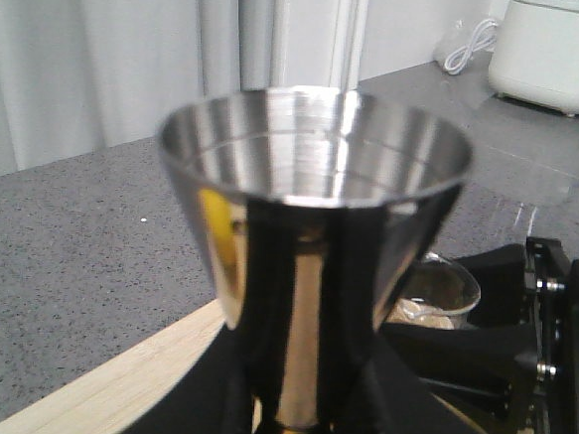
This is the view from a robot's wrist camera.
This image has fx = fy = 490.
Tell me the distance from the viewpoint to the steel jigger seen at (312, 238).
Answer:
The camera is 6cm from the steel jigger seen at (312, 238).
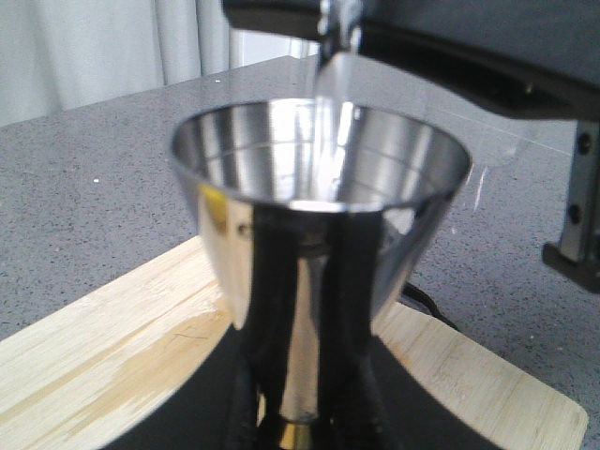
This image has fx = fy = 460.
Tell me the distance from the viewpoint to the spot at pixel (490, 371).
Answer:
The camera is 29cm from the spot at pixel (490, 371).
